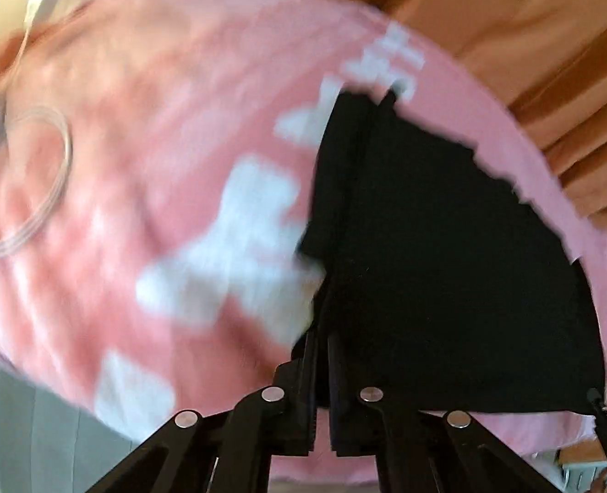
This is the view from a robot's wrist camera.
Estimate how far from the lens the surface at [400, 137] is. I need it in mm.
About 233 millimetres.

Check whether the camera can see a black garment. Return a boolean.
True

